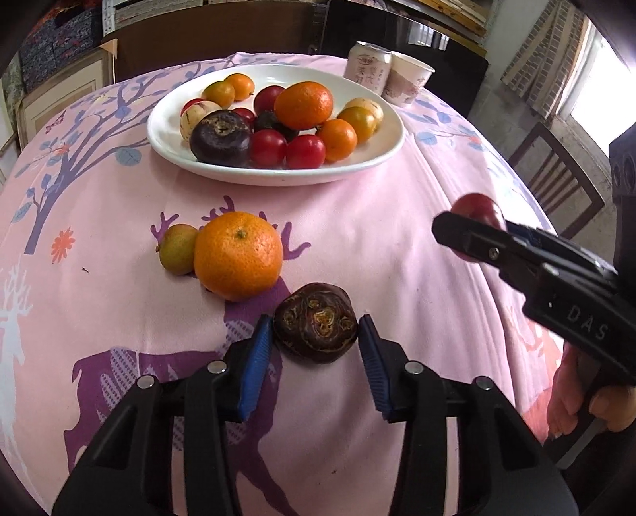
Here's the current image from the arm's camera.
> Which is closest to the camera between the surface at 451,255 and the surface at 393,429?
the surface at 393,429
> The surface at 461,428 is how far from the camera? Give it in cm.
5.8 cm
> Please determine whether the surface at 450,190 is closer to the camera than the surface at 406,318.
no
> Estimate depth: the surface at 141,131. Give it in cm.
19.8 cm
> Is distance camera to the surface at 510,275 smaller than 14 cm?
yes
